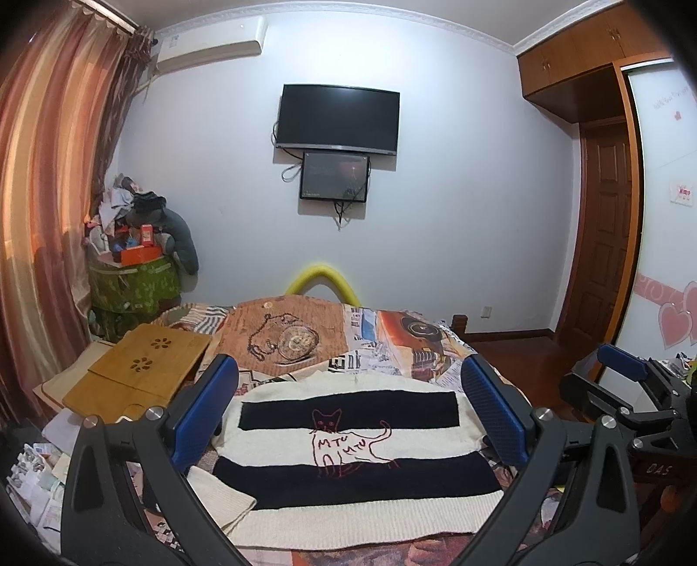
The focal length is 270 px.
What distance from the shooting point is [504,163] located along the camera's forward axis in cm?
157.7

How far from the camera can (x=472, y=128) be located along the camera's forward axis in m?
1.501

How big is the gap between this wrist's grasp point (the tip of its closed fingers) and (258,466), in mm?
339

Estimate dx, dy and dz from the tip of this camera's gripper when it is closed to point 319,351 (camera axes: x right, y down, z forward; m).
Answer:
(-0.085, 0.167, 0.616)

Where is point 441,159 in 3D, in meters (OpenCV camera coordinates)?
(0.603, -0.794, 1.554)

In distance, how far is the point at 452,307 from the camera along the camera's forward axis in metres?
1.840

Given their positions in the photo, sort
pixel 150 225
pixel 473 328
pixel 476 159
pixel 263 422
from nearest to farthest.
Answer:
pixel 263 422, pixel 150 225, pixel 476 159, pixel 473 328

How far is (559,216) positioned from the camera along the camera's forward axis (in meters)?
1.713

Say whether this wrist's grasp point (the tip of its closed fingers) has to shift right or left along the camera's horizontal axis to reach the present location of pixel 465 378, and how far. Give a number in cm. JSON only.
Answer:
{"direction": "right", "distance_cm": 5.1}

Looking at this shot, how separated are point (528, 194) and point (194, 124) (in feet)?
8.134

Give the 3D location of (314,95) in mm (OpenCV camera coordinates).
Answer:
(-212, -1124, 1329)

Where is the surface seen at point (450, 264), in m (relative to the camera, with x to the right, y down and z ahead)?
(0.693, -0.112, 1.749)

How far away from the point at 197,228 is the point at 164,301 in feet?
2.219

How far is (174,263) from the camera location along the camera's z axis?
4.916 feet

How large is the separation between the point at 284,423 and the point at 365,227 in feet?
4.503

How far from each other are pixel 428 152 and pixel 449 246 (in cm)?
64.8

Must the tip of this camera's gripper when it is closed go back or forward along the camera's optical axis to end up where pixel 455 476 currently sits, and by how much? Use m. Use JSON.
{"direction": "forward", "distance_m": 0.149}

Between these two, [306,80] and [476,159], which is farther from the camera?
[476,159]

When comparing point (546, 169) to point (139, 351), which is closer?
point (139, 351)

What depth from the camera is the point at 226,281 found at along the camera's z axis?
1.664 metres

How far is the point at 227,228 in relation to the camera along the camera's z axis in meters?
1.578

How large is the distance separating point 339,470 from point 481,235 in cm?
179.2

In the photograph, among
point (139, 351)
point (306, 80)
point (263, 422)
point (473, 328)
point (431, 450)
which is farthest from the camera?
point (473, 328)

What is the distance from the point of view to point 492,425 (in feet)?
0.249

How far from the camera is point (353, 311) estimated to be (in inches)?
38.25

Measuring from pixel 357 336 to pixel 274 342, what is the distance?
270mm

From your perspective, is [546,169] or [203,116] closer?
[203,116]
